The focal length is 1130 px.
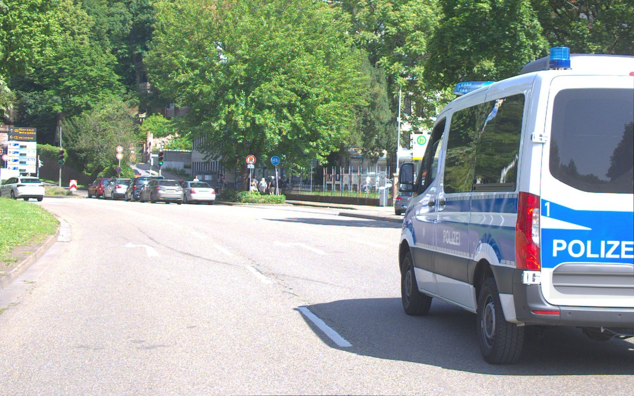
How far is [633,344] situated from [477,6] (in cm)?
2590

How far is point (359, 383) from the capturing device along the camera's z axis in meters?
8.33

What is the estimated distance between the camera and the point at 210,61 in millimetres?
69038

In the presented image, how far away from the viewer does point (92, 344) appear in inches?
399

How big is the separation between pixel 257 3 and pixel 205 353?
63.5 metres

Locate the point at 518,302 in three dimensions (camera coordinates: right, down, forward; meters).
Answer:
(1.50, 0.80, 8.34)

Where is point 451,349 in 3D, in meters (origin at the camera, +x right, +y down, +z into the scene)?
(1.19, 1.34, 9.85)

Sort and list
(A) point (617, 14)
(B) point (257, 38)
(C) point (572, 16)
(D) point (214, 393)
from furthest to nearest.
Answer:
1. (B) point (257, 38)
2. (C) point (572, 16)
3. (A) point (617, 14)
4. (D) point (214, 393)

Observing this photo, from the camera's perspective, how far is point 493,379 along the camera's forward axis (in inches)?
338

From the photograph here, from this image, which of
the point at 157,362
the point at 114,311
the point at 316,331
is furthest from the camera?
the point at 114,311

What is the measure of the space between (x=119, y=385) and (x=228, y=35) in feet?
215

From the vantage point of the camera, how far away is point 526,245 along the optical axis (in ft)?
27.4

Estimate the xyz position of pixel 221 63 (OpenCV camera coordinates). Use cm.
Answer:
(-578, -802, 7018)

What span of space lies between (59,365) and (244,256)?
12.1 m

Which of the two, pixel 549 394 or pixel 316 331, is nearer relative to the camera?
pixel 549 394

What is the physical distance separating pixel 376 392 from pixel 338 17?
226 feet

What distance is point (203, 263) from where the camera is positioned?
19.5 m

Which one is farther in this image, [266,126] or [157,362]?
[266,126]

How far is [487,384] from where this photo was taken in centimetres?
829

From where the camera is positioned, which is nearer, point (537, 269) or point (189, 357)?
point (537, 269)

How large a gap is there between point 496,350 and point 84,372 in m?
3.24

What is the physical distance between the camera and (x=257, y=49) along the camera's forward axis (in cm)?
6727

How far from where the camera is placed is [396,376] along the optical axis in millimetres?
8635
